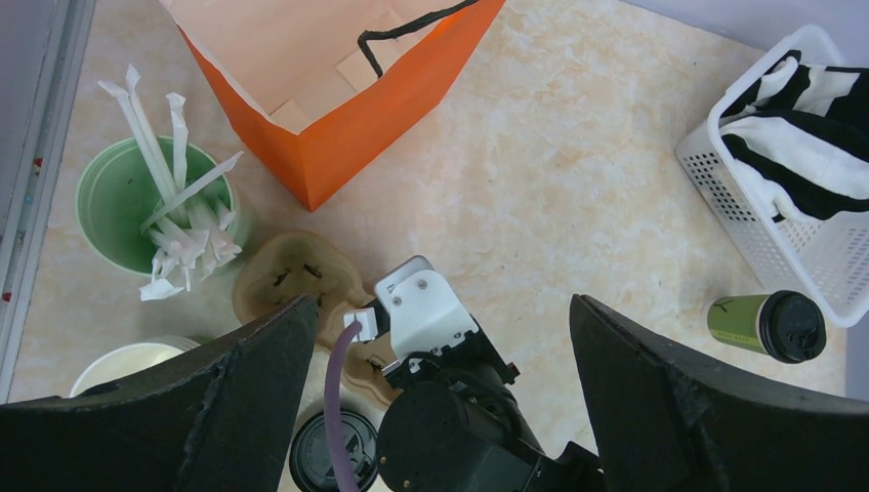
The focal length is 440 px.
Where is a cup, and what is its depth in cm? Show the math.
Pixel: (771, 323)
Edge pixels: (766, 294), (766, 354)
Size in the image = 354 − 294 = 60 px
Actual size ≈ 7.2 cm
Depth = focal length × actual size / size in the image = 440 × 7.2 / 60 = 52.8 cm
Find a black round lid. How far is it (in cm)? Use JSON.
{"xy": [312, 472], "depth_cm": 45.9}
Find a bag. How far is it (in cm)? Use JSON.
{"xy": [291, 55], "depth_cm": 41.7}
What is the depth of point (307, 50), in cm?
43.6
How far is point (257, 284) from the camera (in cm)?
42.9
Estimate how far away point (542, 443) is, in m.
0.559
